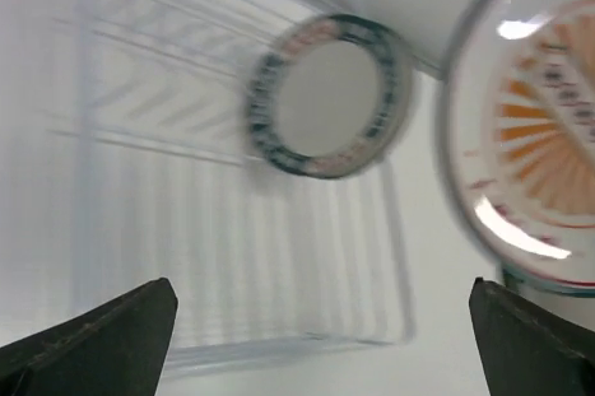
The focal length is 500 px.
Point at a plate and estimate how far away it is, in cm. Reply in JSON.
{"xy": [330, 88], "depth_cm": 53.3}
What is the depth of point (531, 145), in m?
0.28
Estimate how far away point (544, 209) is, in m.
0.29
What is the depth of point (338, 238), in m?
0.63
